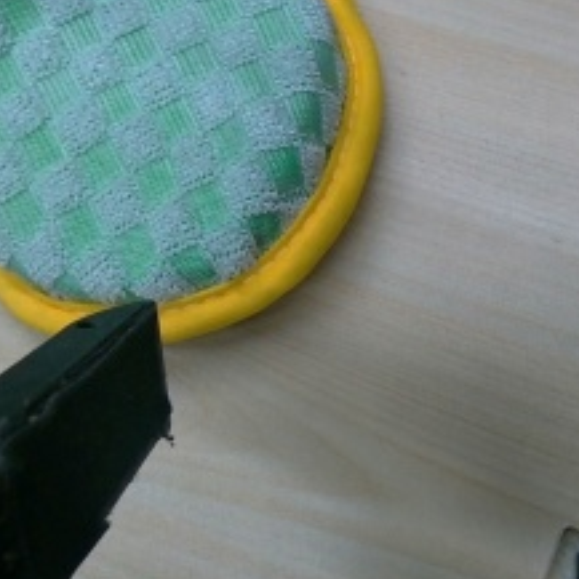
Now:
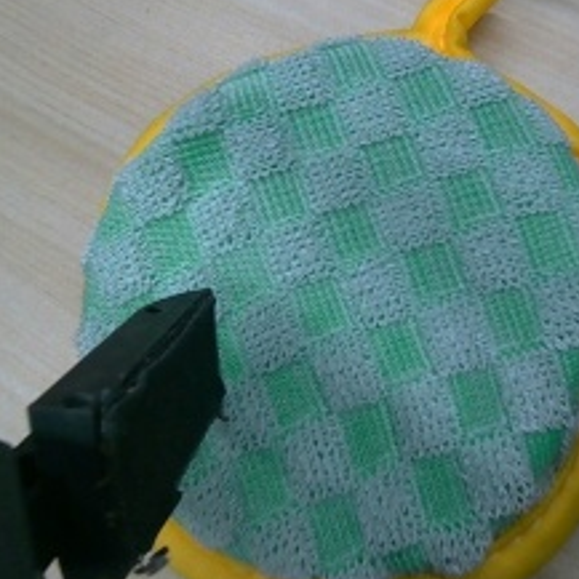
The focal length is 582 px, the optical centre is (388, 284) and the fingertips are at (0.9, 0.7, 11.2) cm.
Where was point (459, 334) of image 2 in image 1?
[216, 98]
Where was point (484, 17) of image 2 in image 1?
out of view
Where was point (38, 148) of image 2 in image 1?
out of view
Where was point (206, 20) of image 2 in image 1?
out of view
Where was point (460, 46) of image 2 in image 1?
out of view
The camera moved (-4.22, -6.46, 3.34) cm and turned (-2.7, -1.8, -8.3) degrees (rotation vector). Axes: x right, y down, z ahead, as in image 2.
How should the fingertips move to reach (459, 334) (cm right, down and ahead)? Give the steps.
Same point in image 1: (216, 98)
Lens distortion: small
Without the rotation = (216, 98) rotated by (2.7, 1.8, 8.3) degrees = (264, 47)
Disparity in y = 47 - 334 = -287 px
Pixels from centre = 47 - 284 = -237 px
Depth = (focal length × move down - pixels from centre × move ahead) / disparity = (582 × (-6.46) - (-237) × 3.34) / (-287) = (-3759.72 - (-791.58)) / (-287) = -2968.14 / (-287) = 10.3 cm
Right of the camera = (x - centre x) × depth / focal length = (459 - 388) × 10.3 / 582 = 1.3 cm
Down from the camera = (y - centre y) × depth / focal length = (334 - 284) × 10.3 / 582 = 0.9 cm
From the fingertips = (right, down, depth) - fingertips = (1.3, 0.9, 10.3) - (0.9, 0.7, 11.2) = (0.4, 0.2, -0.9) cm
Between the fingers? yes
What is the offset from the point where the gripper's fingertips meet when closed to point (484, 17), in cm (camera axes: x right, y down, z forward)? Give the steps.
Same point in image 1: out of view, so can't triangulate
Estimated depth ≈ 15.1 cm
Right of the camera = (x - centre x) × depth / focal length = (484 - 388) × 15.1 / 582 = 2.5 cm
Down from the camera = (y - centre y) × depth / focal length = (17 - 284) × 15.1 / 582 = -6.9 cm
From the fingertips = (right, down, depth) - fingertips = (2.5, -6.9, 15.1) - (0.9, 0.7, 11.2) = (1.6, -7.6, 3.9) cm
Between the fingers? no
